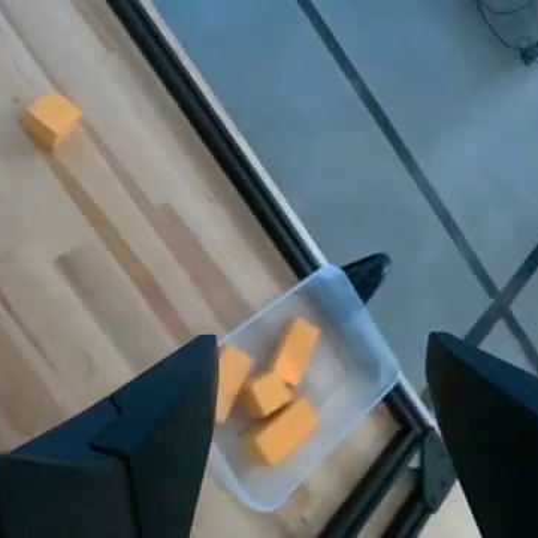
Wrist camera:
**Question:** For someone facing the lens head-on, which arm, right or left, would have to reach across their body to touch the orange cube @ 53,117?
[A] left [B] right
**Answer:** [A]

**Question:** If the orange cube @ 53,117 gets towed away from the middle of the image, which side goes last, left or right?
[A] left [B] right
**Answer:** [B]

